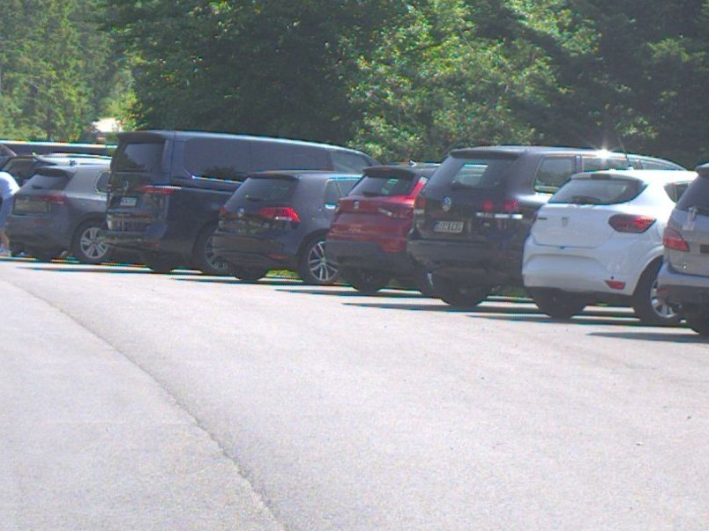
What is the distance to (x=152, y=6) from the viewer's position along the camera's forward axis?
59417 millimetres

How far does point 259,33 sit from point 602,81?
8184 mm

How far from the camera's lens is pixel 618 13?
4191 cm

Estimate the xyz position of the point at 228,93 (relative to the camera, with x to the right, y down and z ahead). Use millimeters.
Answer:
(-2139, -2906, 51485)

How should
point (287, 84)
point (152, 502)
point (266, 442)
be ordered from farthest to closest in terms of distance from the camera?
1. point (287, 84)
2. point (266, 442)
3. point (152, 502)

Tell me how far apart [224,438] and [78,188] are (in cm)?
2787

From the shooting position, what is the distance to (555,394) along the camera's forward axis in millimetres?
18607

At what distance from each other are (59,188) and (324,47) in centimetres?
824

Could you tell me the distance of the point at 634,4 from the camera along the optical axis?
43409 millimetres

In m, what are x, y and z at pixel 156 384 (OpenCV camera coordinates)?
(-1.19, 0.72, 18.25)

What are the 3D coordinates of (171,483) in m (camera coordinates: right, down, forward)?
(-0.79, 0.94, 13.10)

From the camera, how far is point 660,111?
4540 cm

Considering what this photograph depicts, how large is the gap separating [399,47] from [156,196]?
1034cm

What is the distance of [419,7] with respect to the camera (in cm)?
4935

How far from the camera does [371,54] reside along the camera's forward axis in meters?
50.2

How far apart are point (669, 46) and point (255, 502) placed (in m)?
37.4

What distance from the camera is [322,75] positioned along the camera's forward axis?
1981 inches

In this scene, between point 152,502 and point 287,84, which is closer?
point 152,502

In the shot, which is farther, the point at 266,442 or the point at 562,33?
the point at 562,33

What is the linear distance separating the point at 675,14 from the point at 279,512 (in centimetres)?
3108

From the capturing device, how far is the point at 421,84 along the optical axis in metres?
48.7

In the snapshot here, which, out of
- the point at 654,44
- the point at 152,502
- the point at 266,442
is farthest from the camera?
the point at 654,44
